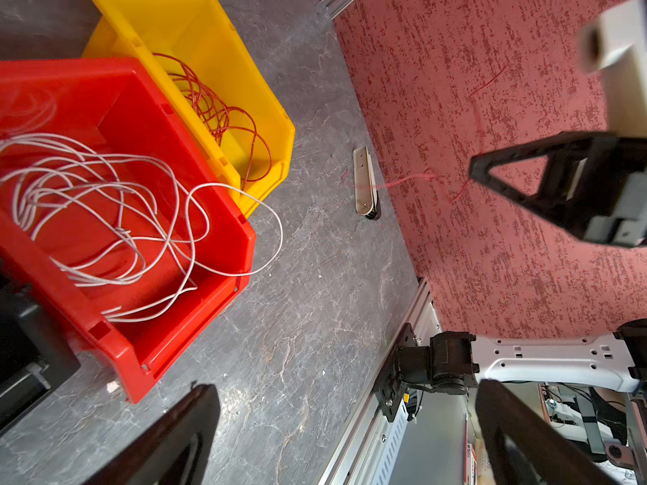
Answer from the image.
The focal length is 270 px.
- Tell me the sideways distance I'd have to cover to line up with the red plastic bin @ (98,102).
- The lateral move that lines the hand up with the red plastic bin @ (98,102) is 0.172 metres to the left.
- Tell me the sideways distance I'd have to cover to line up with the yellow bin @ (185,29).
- The lateral move that lines the hand up with the yellow bin @ (185,29) is 0.163 metres to the left.
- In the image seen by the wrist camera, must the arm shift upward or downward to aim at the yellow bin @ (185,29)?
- In the gripper's camera frame, the direction toward the yellow bin @ (185,29) is up.
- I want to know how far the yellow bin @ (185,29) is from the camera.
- From the viewpoint of this photo, the yellow bin @ (185,29) is 0.272 metres away.
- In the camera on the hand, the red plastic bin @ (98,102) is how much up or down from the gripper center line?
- In the gripper's frame, the red plastic bin @ (98,102) sits relative to its pointing line, up or down, at 0.083 metres up.
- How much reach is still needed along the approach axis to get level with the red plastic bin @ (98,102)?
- In the pointing direction, the distance still to close between the jaws and the red plastic bin @ (98,102) is 0.146 metres.
